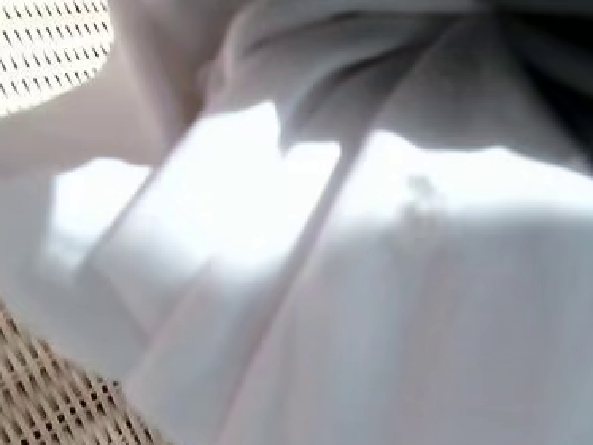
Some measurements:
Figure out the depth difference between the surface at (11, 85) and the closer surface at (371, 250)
19.4cm.
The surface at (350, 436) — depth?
6.9cm.
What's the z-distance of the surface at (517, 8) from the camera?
6.4cm.
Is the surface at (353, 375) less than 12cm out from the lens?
Yes.
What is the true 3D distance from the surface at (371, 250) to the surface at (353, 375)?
1.8cm.
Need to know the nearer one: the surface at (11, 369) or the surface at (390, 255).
The surface at (390, 255).
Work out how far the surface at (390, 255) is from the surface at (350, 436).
2.6cm.
